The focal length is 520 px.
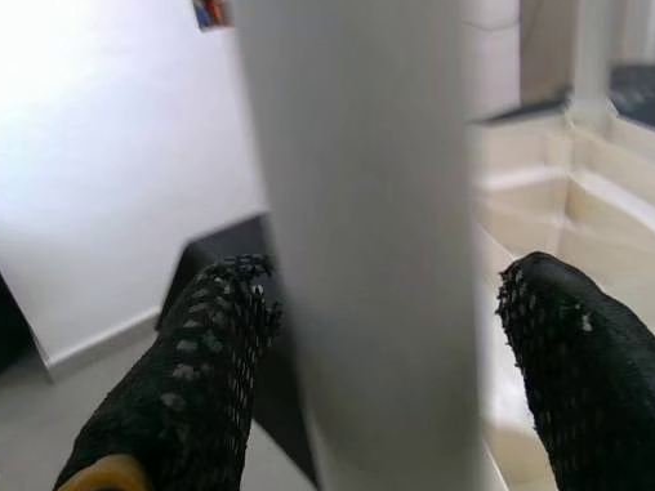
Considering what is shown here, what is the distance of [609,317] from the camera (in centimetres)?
7.0

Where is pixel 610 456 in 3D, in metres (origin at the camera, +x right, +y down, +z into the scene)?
(0.034, 0.026, 0.063)

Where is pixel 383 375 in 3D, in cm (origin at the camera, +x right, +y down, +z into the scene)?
(0.9, 2.1, 8.6)

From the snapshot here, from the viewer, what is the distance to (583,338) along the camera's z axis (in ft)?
0.229

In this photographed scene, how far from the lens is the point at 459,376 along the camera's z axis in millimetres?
90

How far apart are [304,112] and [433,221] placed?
0.025m

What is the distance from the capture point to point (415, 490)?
9.5 cm

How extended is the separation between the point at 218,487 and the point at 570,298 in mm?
55

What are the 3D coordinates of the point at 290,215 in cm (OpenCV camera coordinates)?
(-0.6, -0.5, 8.2)

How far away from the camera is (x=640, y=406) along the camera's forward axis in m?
0.060

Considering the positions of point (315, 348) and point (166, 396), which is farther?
point (315, 348)

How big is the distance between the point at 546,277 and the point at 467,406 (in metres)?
0.028

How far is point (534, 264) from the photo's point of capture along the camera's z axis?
0.086 meters

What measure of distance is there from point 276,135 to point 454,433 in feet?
0.197

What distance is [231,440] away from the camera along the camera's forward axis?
2.79 inches

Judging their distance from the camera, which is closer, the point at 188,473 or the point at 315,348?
the point at 188,473

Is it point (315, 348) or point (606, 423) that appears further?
point (315, 348)

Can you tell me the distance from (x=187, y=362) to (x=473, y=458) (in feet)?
0.194

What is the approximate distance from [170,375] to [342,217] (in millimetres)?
32

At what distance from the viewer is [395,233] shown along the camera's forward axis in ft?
0.253

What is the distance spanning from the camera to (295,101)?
0.239 feet
